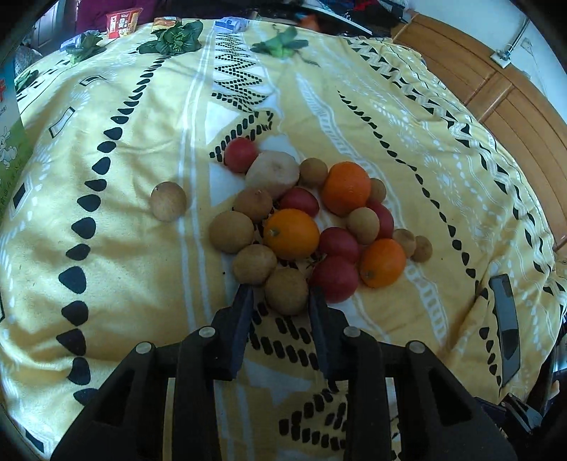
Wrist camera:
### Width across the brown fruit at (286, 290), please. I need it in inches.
0.9 in

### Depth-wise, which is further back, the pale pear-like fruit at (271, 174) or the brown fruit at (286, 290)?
the pale pear-like fruit

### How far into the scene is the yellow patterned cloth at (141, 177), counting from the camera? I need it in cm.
12.5 cm

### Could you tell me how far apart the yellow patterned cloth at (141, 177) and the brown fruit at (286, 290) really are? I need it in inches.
4.9 in

